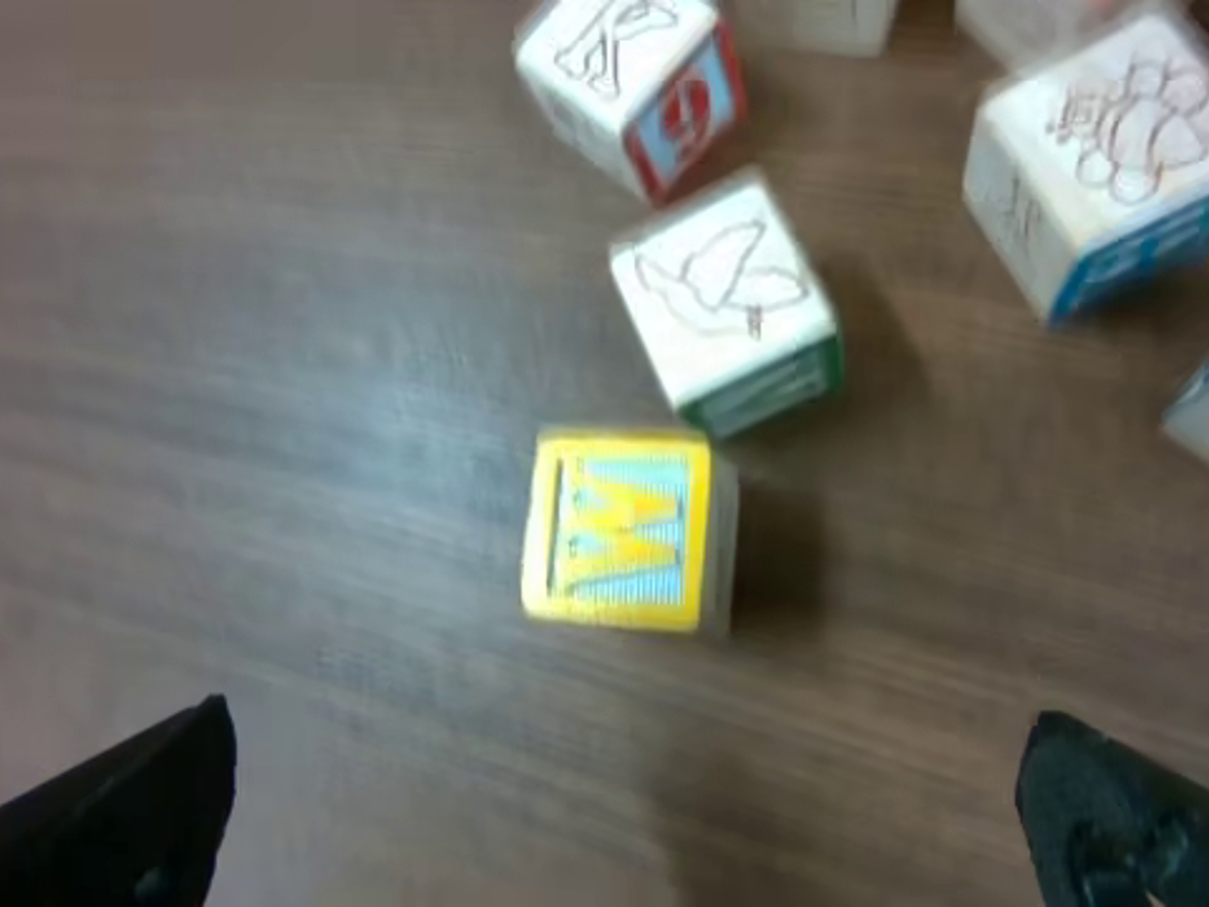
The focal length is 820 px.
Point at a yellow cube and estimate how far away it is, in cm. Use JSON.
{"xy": [633, 525], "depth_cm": 13.1}
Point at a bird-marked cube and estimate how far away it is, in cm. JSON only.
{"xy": [729, 298], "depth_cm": 13.5}
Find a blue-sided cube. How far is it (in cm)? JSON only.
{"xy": [1114, 154], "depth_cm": 12.2}
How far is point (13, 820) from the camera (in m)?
0.065
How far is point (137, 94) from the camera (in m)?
0.228
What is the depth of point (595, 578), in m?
0.131
